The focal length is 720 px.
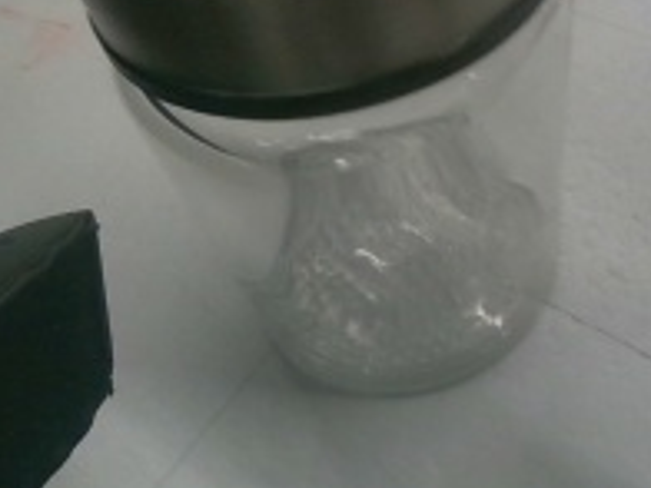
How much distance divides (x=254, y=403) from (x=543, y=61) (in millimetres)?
125

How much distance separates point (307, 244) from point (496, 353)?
0.054 m

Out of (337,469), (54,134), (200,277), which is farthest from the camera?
(54,134)

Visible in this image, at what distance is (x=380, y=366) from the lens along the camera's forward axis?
0.541ft

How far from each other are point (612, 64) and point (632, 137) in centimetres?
2.8

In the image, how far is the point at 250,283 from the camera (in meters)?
0.186

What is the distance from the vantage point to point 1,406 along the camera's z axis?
0.071m

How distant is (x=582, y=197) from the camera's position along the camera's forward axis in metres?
0.176

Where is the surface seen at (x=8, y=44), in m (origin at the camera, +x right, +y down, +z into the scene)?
(-0.114, -0.073, 0.270)

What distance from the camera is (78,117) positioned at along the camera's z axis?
23.8cm

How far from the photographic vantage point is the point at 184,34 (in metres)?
0.084

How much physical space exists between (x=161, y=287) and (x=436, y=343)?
0.243 ft

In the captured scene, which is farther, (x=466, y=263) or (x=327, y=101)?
(x=466, y=263)

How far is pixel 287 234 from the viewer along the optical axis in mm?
183

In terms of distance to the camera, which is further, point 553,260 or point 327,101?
point 553,260

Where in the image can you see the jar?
(360, 127)

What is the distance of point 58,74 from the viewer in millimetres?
253

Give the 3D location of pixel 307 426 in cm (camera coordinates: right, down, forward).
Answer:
(-0.3, 4.0, 16.2)
